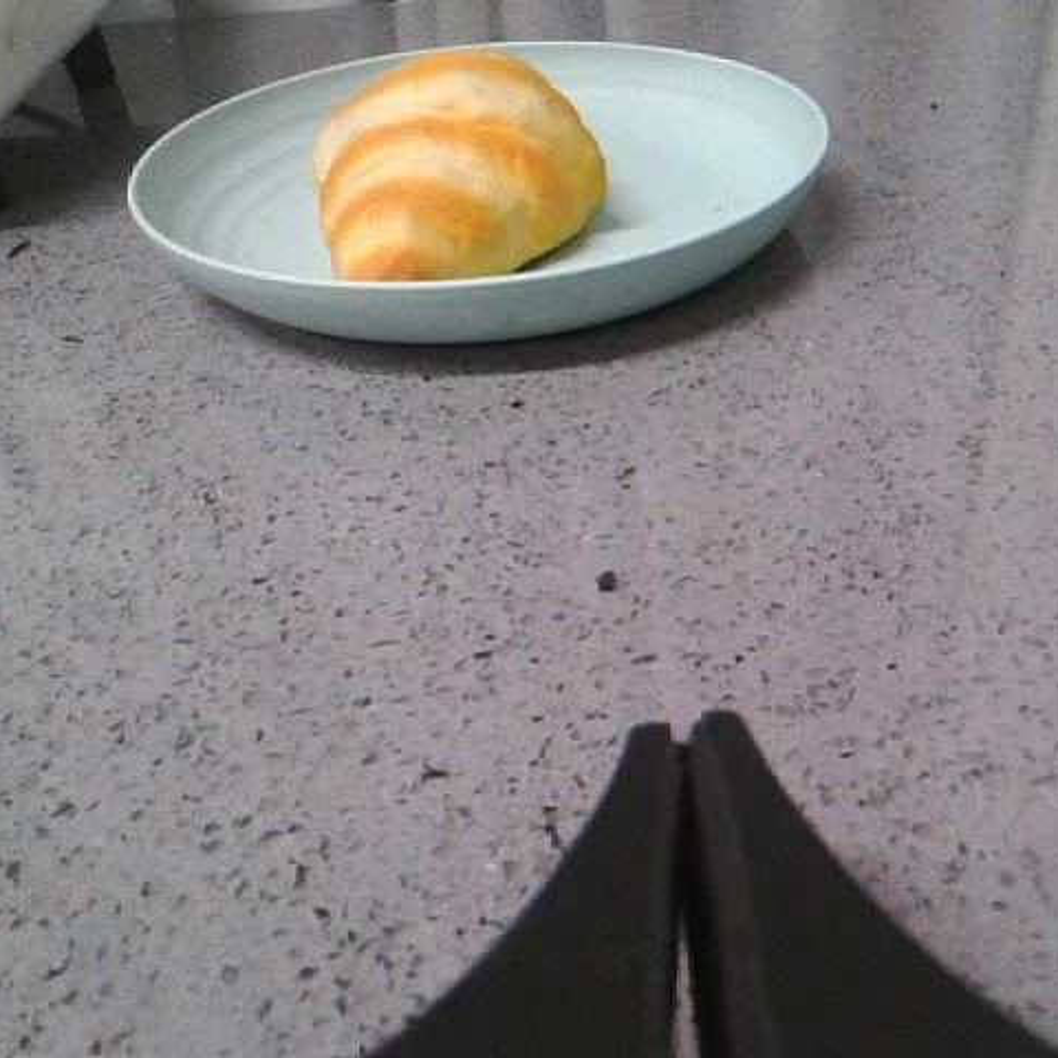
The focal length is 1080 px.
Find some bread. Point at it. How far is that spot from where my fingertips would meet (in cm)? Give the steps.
Where the fingertips would meet: pixel (698, 798), depth: about 11.7 cm
Bread: pixel (459, 166), depth: about 28.5 cm
Forward = object depth - fingertip depth = 28.5 - 11.7 = 16.8 cm
Right of the fingertips: about -6.2 cm
Down from the fingertips: about -12.1 cm
Distance = sqrt(forward^2 + right^2 + down^2) = sqrt(16.8^2 + (-6.2)^2 + (-12.1)^2) = 21.6 cm
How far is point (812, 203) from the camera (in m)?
0.350
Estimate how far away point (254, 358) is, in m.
0.279
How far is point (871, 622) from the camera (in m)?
0.195
